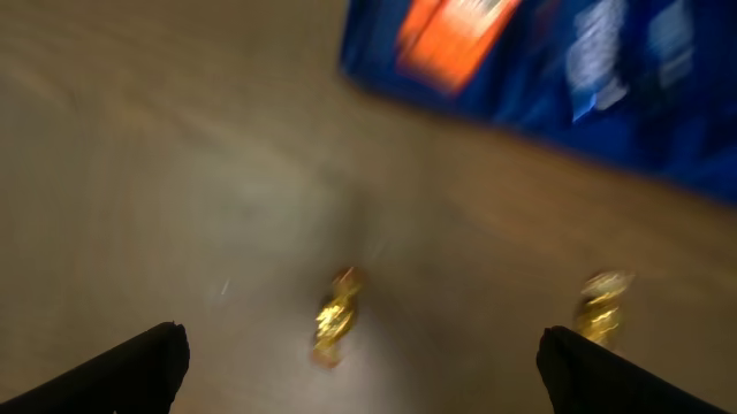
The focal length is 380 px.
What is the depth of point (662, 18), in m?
0.23
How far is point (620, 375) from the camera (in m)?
0.07
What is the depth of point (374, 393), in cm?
23.7
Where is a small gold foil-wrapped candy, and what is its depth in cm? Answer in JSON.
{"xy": [336, 317], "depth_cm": 23.4}
